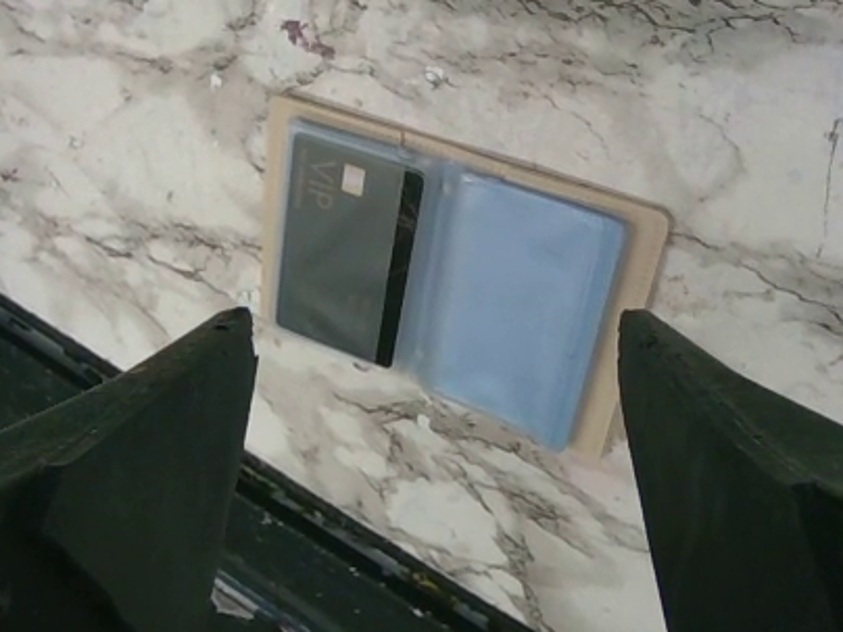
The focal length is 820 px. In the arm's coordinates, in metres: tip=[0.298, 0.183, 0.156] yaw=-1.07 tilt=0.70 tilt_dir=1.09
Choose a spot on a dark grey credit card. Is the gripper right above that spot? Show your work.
Dark grey credit card: pixel (355, 201)
Spot straight below the gripper: (631, 158)
Offset right in the image: about -0.100 m
Offset up in the image: about -0.020 m
Image right, in the arm's axes = (cos(yaw), sin(yaw)) = (cos(-1.07), sin(-1.07)) = (0.480, -0.877)
Image up, in the arm's axes = (-sin(yaw), cos(yaw)) = (0.877, 0.480)
Move = offset right * image right + offset up * image up = -0.100 * (0.480, -0.877) + (-0.020) * (0.877, 0.480) = (-0.066, 0.078) m
New position = tip + move = (0.298, 0.183) + (-0.066, 0.078) = (0.232, 0.261) m
Length of the move = sqrt((-0.066)^2 + 0.078^2) = 0.102 m
Lined up (within 0.02 m)? 0.102 >= 0.02, so no
